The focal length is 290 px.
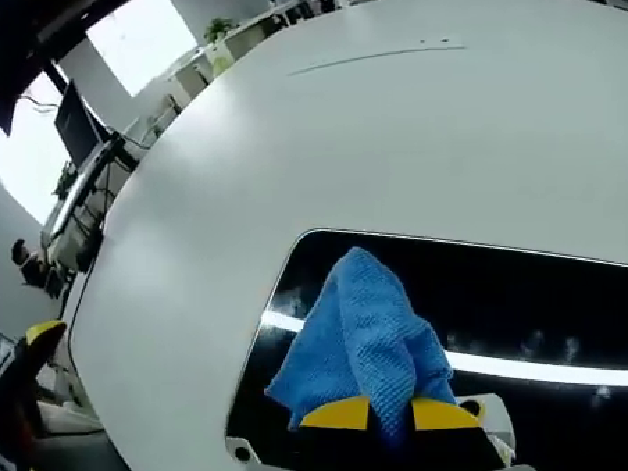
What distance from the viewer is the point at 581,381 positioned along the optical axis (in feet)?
0.256

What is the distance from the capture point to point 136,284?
0.315 metres

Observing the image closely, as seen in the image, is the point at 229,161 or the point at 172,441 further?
the point at 229,161

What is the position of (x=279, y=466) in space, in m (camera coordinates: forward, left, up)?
(0.059, 0.012, -0.059)

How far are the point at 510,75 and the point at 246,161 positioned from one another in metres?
0.315

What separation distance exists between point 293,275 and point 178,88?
5.288 metres

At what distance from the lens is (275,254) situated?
22.1cm

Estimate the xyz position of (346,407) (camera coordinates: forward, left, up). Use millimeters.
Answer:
(88, -9, -59)

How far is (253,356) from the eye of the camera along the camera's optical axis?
0.575ft

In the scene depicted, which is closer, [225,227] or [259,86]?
[225,227]

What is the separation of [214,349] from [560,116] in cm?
34.8

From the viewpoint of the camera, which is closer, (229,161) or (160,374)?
(160,374)

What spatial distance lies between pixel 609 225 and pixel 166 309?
0.366 m

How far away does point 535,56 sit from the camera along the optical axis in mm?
243

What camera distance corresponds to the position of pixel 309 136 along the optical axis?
0.301 meters

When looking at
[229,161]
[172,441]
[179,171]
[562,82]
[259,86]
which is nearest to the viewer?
[172,441]

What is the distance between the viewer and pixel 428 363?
0.325 feet

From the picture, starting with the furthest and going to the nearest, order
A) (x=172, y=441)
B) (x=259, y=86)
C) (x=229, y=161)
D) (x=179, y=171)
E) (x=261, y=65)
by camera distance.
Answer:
(x=261, y=65), (x=259, y=86), (x=179, y=171), (x=229, y=161), (x=172, y=441)

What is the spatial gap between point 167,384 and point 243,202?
183mm

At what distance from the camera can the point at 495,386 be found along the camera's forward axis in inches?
3.96

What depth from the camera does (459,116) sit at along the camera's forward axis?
22.3 cm

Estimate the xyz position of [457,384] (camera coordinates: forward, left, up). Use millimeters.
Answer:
(110, -64, -69)

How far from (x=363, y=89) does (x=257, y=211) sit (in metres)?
0.197
